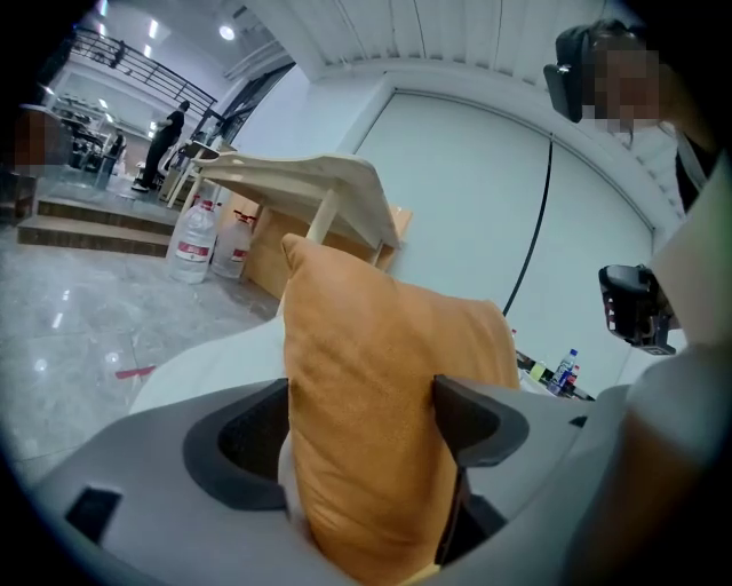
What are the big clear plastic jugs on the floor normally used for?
They are normally used for storing and carrying water or other liquids.

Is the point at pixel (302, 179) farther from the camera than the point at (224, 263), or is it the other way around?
The point at (224, 263)

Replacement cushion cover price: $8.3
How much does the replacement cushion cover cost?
$8.3

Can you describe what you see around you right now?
I'm indoors in a bright space with a shiny grey tiled floor, white walls and a few steps leading to another area where someone in dark clothes is standing. An orange-brown cushion is right in front of me between two dark gripper fingers, with a pale piece of wooden furniture and large clear plastic jugs behind it. Part of a person is close by on the right, near some black devices.

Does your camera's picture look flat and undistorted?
No, it has strong fisheye distortion.

